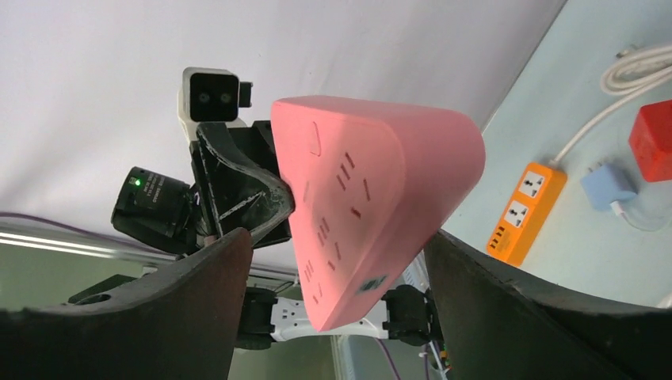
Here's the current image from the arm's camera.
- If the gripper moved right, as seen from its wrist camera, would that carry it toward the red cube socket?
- Yes
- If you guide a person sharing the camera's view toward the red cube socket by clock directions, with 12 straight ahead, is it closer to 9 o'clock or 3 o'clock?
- 3 o'clock
